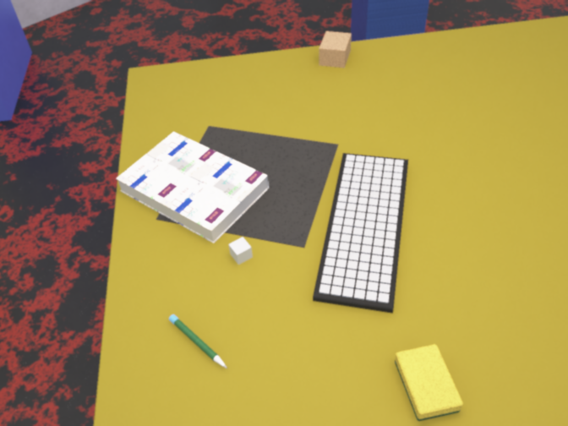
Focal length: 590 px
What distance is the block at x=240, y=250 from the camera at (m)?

The block at x=240, y=250 sits about 1.016 metres away.

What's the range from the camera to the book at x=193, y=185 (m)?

That's 1.120 metres.

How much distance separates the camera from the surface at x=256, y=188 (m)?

Around 1.120 metres.

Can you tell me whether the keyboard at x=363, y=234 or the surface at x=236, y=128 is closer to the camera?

the keyboard at x=363, y=234

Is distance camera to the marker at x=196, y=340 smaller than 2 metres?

yes

